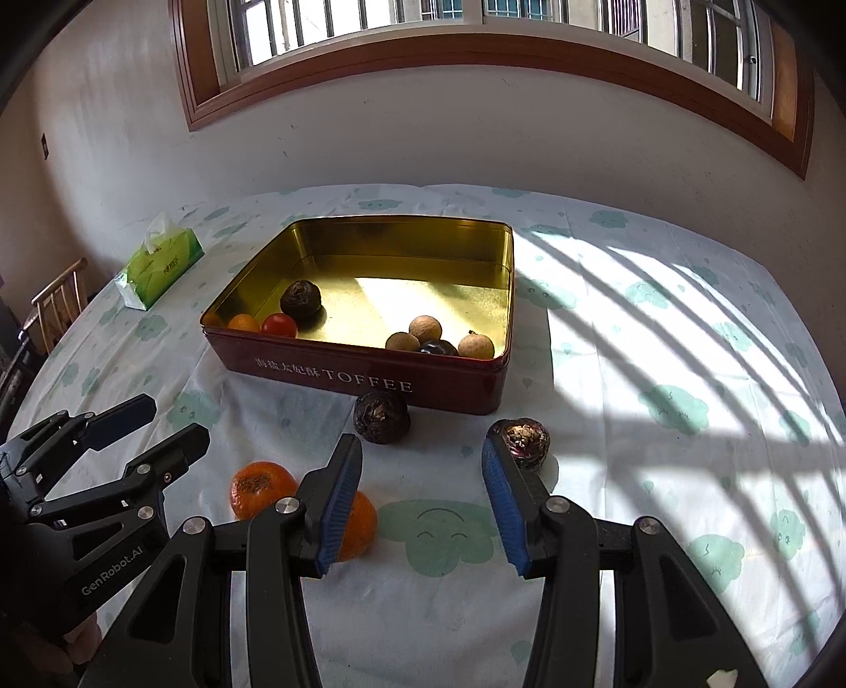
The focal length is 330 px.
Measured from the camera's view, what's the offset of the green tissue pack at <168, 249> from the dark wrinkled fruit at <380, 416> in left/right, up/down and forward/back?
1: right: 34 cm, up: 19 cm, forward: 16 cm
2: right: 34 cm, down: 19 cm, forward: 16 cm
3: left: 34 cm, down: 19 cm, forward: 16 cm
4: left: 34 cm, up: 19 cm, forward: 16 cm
4
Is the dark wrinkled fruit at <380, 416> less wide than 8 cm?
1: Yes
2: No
1
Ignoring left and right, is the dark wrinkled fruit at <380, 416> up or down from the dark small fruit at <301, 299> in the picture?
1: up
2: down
2
